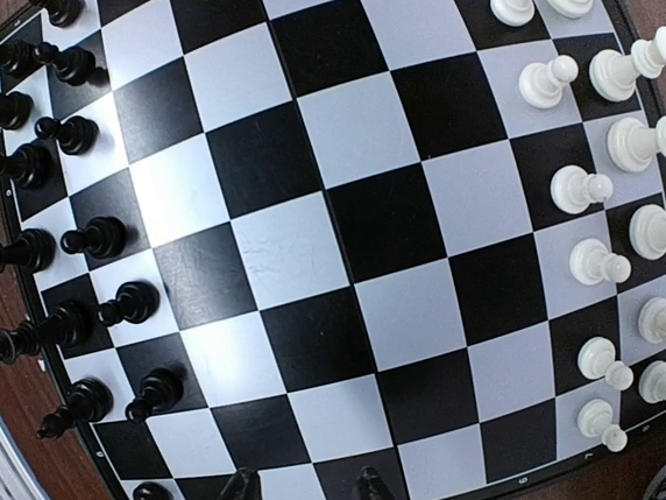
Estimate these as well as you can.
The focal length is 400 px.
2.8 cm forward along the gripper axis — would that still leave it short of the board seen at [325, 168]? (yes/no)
yes
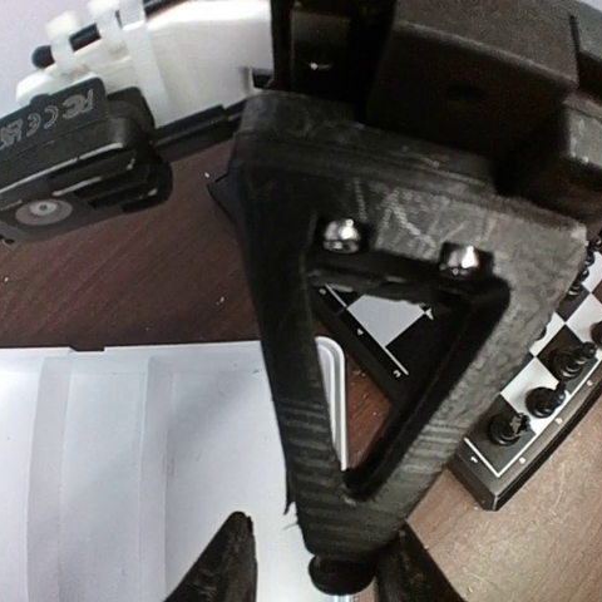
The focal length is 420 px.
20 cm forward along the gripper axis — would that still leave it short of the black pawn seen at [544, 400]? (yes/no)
no
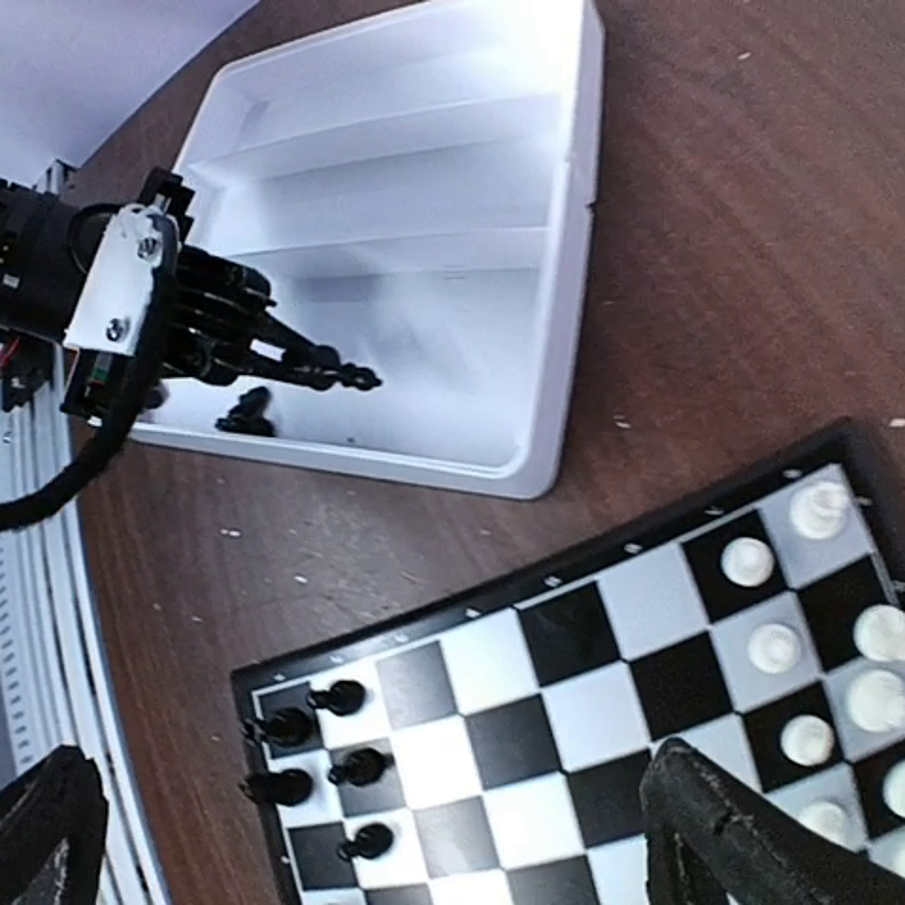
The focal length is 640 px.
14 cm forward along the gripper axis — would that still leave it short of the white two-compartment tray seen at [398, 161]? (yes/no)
yes
